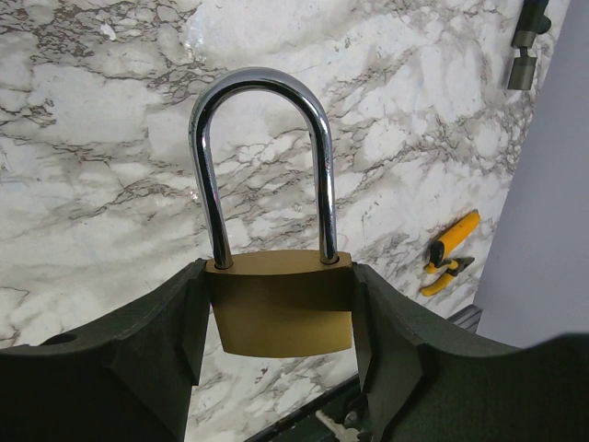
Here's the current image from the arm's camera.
Operator: To land on the chromed steel shackle at pixel column 250, row 78, should the brass padlock at pixel column 281, row 303 move up or down on screen?
Robot: Up
Operator: Fingers open to 8 cm. Is the brass padlock at pixel column 281, row 303 too wide for them? Write 1 for yes and 0 for no.
Robot: 0
